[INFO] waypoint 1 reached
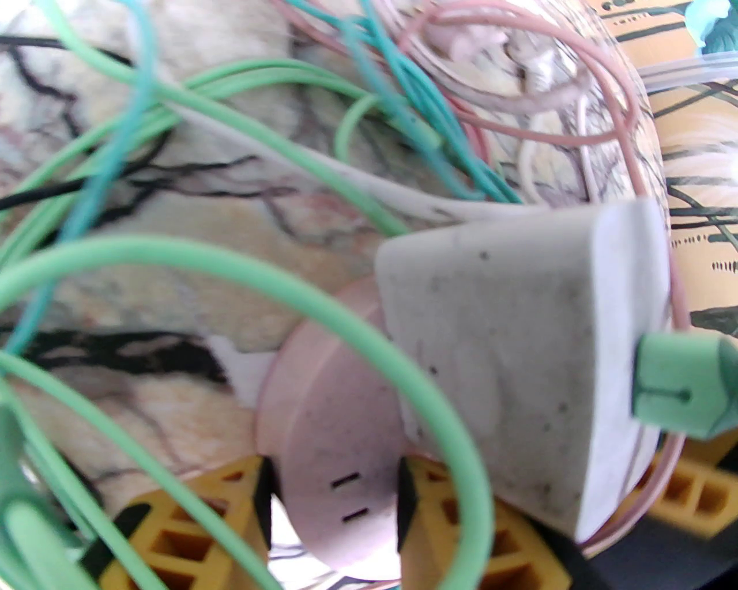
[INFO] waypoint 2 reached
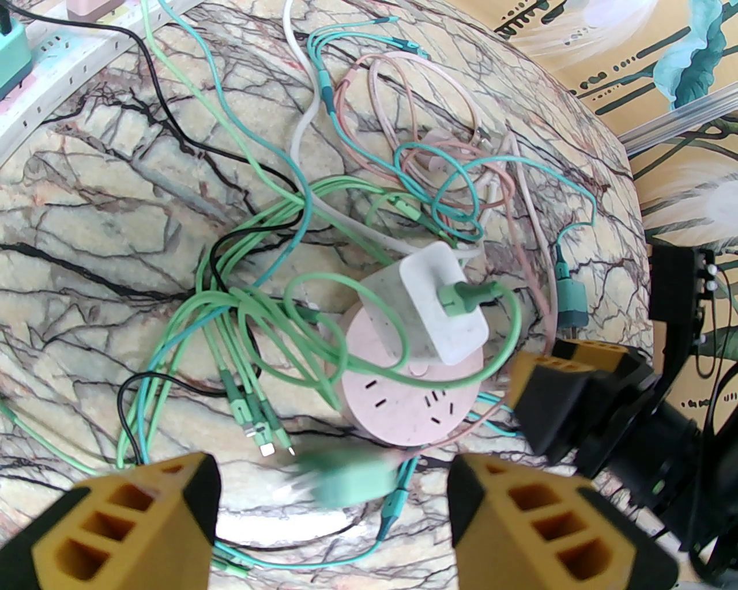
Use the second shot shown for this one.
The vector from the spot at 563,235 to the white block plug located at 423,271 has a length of 30 centimetres.
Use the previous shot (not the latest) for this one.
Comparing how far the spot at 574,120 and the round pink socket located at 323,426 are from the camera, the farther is the spot at 574,120.
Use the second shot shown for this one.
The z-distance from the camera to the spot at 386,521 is 22 centimetres.
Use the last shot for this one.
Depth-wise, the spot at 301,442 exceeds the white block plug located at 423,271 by 5 centimetres.
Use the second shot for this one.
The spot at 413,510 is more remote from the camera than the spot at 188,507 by 17 centimetres.
